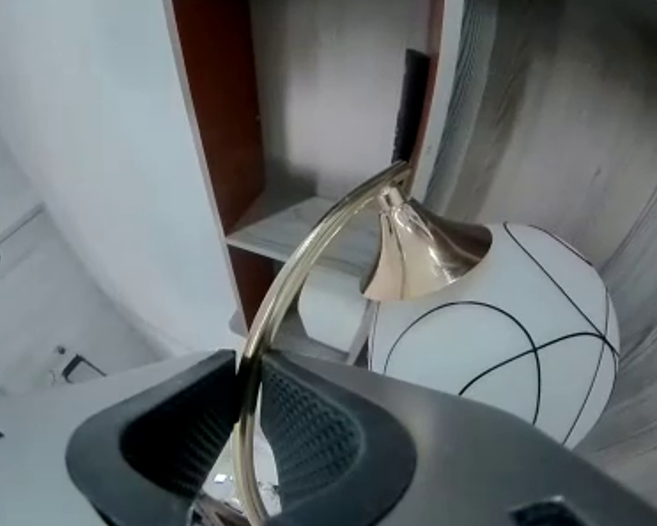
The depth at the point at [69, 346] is 58.6 inches.
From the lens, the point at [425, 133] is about 7.0 inches away.
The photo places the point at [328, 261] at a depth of 12.7 inches.
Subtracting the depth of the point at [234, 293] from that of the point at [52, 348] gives 35.0 inches.
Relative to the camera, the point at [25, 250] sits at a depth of 39.3 inches.
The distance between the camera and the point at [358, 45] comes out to 9.4 inches.
